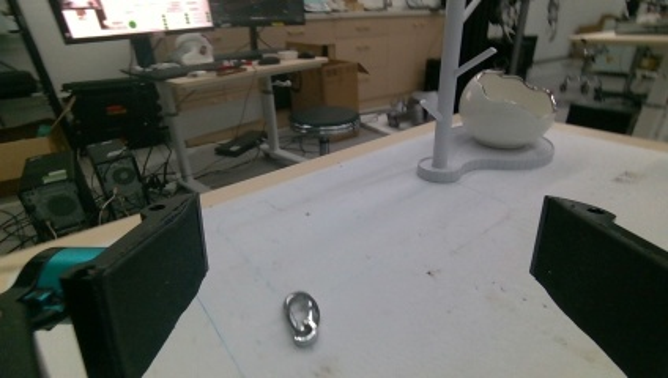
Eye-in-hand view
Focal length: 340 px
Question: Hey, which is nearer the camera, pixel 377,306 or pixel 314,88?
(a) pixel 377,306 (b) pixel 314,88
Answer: (a) pixel 377,306

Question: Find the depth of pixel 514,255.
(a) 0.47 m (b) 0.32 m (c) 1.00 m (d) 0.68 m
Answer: (b) 0.32 m

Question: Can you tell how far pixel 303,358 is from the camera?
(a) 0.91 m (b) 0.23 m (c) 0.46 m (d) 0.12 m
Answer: (b) 0.23 m

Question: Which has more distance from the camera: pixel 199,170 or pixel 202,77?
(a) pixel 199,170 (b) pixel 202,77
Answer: (a) pixel 199,170

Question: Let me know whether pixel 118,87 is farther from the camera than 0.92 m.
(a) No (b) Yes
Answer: (b) Yes

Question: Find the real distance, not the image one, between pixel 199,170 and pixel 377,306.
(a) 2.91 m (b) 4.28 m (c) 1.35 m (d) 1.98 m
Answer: (d) 1.98 m

